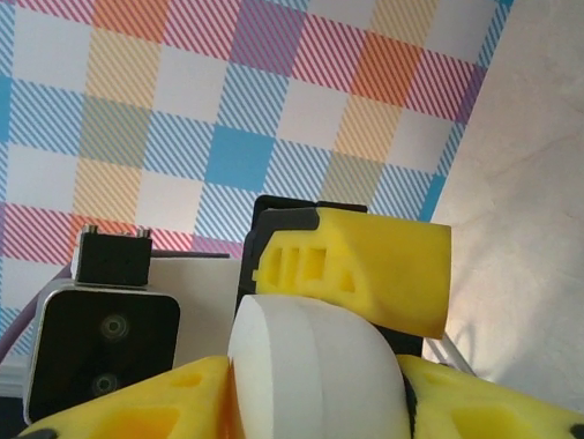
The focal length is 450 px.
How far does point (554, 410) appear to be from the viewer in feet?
0.217

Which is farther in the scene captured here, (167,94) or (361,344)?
(167,94)

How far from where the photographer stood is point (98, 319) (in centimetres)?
14.0

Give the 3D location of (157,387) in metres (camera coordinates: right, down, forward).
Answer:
(-0.022, 0.028, 0.076)

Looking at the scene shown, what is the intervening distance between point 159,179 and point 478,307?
1.510 ft

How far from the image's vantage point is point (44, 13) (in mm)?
559

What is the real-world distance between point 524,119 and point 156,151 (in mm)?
478

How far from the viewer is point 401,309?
0.291 ft

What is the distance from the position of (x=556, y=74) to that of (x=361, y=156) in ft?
0.933

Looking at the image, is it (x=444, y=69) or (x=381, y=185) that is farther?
(x=381, y=185)

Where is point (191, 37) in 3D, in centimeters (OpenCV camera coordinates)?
(-13.2, -23.8, 59.0)

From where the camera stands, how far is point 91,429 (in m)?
0.066

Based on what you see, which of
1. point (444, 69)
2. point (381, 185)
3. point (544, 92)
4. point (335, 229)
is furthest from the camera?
point (381, 185)

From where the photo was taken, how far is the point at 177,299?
0.165m

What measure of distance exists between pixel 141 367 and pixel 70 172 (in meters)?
0.569

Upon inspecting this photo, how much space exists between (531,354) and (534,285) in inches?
2.65

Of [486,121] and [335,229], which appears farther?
[486,121]

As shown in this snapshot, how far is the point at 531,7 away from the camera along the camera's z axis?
530 mm

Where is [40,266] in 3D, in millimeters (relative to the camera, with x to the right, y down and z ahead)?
(-375, 70, 687)

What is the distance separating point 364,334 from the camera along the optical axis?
80mm

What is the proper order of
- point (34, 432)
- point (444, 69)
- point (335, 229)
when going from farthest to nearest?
point (444, 69), point (335, 229), point (34, 432)

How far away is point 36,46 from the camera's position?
22.53 inches
